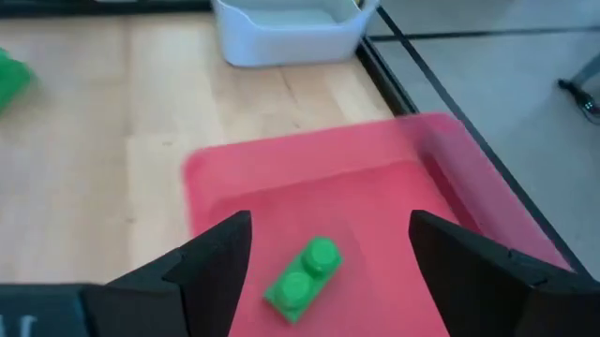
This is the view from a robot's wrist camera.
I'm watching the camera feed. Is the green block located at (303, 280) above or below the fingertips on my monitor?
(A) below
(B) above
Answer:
A
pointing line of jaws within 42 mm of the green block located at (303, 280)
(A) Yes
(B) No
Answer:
B
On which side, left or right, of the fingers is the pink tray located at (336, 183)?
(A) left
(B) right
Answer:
B
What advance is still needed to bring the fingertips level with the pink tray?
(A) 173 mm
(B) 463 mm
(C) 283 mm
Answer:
A
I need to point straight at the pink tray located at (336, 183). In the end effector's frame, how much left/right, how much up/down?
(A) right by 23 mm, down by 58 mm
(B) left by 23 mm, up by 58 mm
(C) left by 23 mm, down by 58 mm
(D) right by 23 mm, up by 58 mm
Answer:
A
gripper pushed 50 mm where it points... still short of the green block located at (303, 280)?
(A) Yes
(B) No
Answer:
A
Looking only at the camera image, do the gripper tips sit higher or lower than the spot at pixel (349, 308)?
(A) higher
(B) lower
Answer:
A
